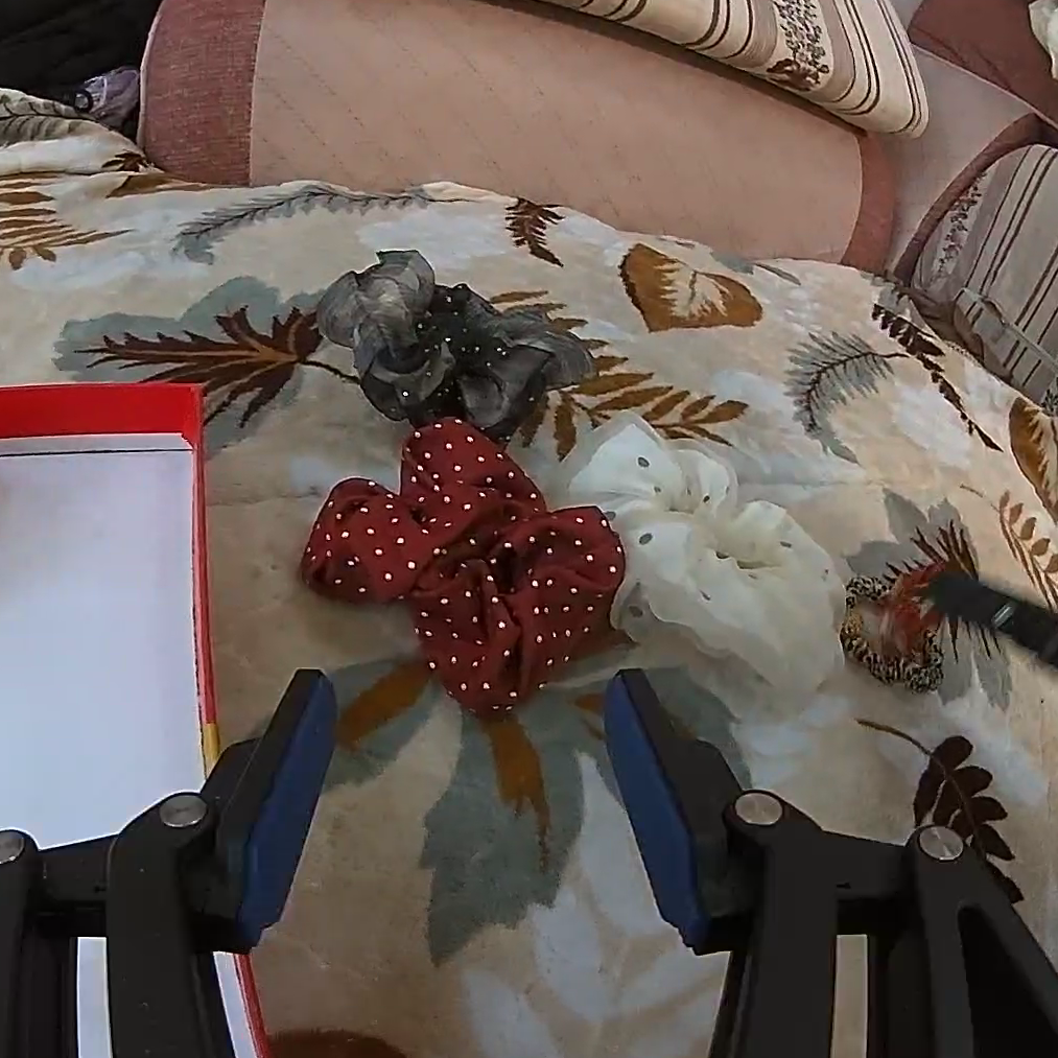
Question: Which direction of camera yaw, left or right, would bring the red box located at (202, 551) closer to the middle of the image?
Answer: Left.

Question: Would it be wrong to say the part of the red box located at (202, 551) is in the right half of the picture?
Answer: Yes.

